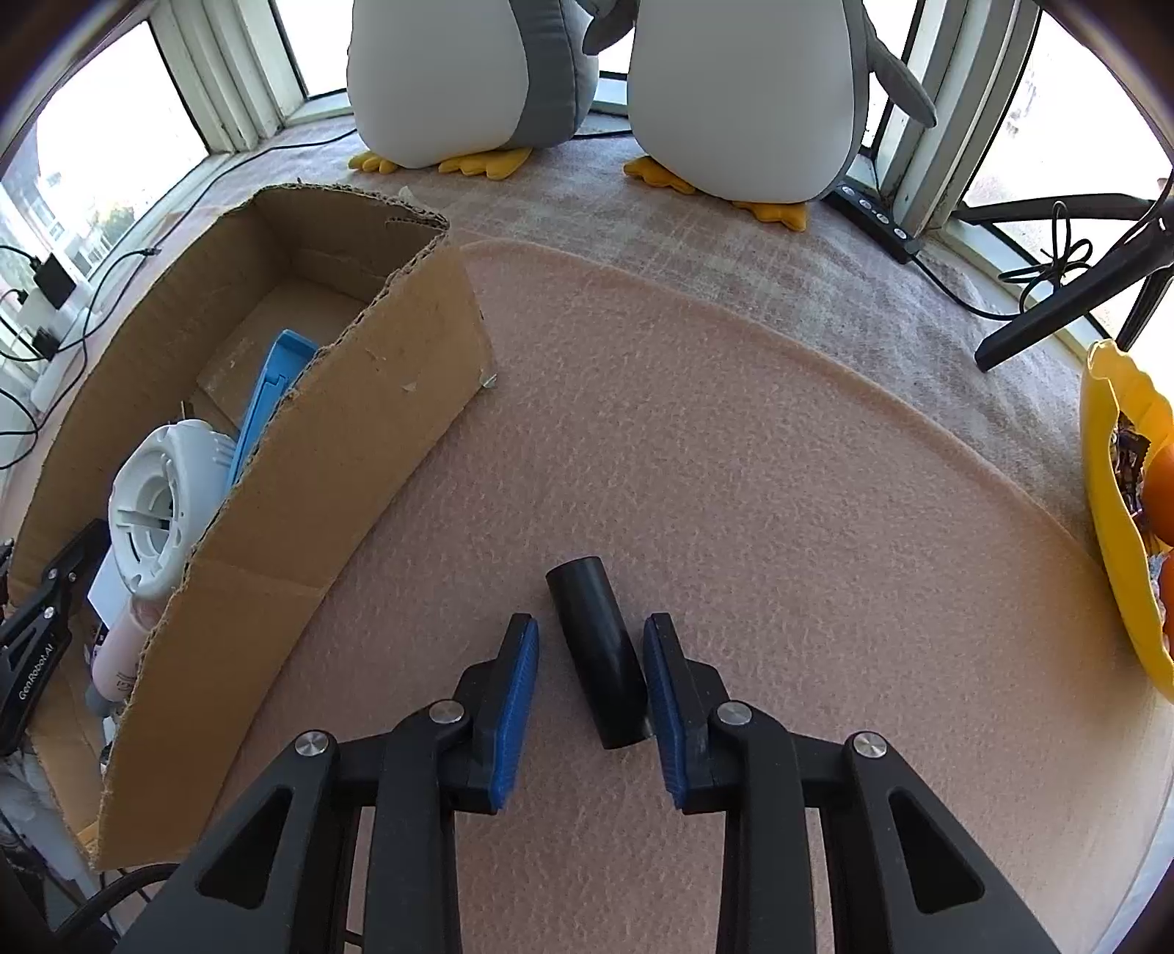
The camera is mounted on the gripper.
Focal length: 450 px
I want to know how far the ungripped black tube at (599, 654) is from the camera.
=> about 115 mm
